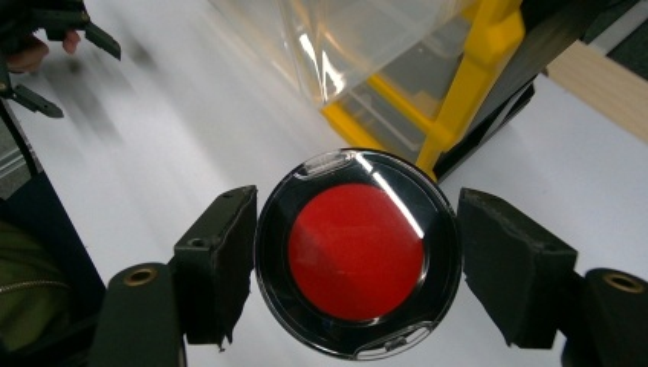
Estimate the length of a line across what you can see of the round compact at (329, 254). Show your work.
Physical span ≈ 5.1 cm
Opposite edges: (255, 254), (460, 254)
Apparent span = 460 - 255 = 205 px
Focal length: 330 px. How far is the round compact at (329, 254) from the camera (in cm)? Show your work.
Depth = focal length * physical span / apparent span = 330 * 5.1 / 205 = 8.2 cm
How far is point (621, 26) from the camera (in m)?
0.983
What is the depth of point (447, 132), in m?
0.209
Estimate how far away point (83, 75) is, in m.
0.429
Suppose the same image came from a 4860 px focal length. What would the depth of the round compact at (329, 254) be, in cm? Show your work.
Depth = focal length * physical span / apparent span = 4860 * 5.1 / 205 = 120.9 cm
